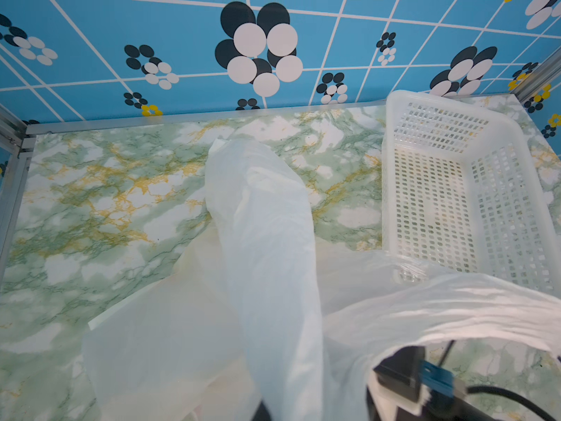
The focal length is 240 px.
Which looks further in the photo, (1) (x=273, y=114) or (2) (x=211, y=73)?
(1) (x=273, y=114)

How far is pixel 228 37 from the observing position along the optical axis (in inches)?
15.09

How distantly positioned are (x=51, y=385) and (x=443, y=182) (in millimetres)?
686

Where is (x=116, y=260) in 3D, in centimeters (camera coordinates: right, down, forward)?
(-24.7, 7.0, 38.2)

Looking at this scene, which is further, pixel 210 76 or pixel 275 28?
pixel 210 76

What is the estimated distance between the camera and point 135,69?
407 mm

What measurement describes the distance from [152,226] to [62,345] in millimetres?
172

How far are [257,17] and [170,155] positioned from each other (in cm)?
26.7

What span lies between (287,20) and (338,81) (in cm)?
17.3

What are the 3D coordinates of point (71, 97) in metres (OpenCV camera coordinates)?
(-0.372, -0.190, 0.436)

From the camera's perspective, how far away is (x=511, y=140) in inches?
15.64

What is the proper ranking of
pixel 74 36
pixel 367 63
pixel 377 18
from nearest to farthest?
pixel 74 36, pixel 377 18, pixel 367 63

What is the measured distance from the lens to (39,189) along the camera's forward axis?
0.41m

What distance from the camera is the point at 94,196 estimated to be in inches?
16.24

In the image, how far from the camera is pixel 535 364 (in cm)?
36.1

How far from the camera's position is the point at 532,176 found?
360mm

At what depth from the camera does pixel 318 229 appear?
0.42 m

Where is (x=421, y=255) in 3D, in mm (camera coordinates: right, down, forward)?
(252, 75, 407)

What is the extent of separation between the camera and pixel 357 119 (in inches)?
19.99

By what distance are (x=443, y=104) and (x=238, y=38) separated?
15.06 inches

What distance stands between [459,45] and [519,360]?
564 mm

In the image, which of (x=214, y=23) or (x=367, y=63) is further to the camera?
(x=367, y=63)

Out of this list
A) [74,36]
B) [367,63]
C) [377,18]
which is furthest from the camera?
[367,63]
